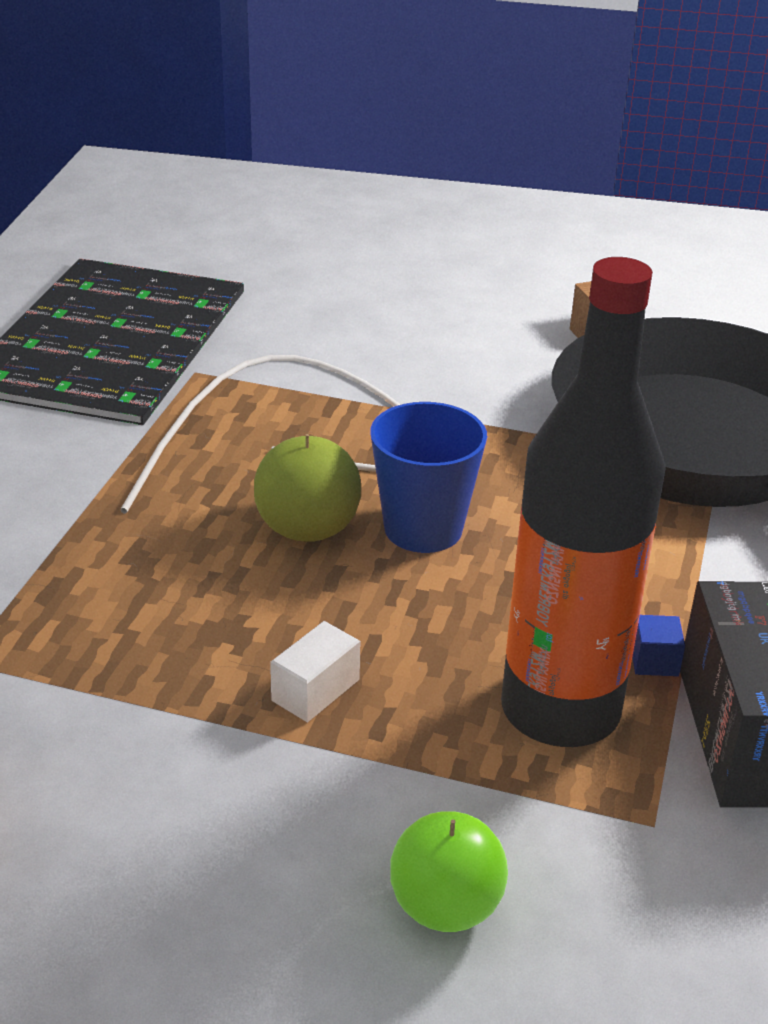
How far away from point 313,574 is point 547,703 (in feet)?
0.716

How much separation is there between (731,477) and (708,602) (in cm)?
19.0

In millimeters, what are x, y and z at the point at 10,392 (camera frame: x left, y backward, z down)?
(306, -1145, -98)

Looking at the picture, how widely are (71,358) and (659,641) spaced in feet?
1.888

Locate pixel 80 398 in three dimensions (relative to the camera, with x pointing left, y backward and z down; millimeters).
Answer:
(247, -1140, -92)

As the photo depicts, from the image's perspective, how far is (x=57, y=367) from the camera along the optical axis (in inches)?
46.40

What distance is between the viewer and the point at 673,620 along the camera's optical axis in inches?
35.67

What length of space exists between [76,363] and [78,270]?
0.573 ft

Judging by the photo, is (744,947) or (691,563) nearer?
(744,947)

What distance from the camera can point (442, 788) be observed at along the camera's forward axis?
0.822 metres

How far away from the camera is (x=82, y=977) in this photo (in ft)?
2.336

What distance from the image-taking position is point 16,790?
2.663 feet

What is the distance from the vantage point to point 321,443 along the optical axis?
98.6cm

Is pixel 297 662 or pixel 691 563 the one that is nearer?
pixel 297 662

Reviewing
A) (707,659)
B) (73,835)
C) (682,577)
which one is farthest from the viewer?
(682,577)

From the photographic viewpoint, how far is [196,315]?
1.258 m

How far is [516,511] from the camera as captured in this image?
1046 mm
